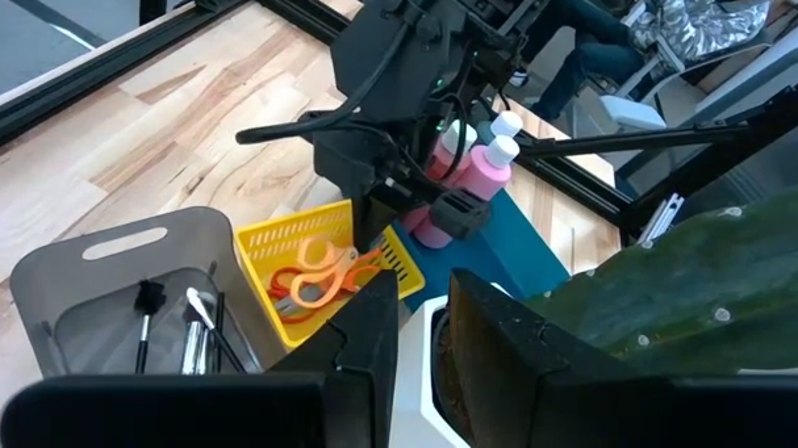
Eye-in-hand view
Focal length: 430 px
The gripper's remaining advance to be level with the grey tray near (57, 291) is 16.8 centimetres.
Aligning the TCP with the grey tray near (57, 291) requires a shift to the left.
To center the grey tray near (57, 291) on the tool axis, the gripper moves 24.9 centimetres left and 9.9 centimetres down.
